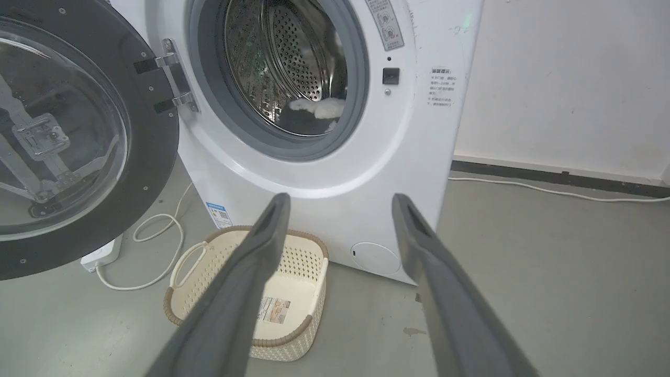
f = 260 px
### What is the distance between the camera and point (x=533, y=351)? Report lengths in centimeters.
roughly 48.4 centimeters

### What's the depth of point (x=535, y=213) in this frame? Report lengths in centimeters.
roughly 76.4 centimeters

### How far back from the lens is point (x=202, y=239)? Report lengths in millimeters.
roughly 811 millimeters

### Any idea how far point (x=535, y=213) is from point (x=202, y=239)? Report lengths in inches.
roughly 41.0 inches

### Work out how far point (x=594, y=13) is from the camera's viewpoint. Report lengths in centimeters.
roughly 58.3 centimeters

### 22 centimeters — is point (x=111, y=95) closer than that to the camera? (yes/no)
no

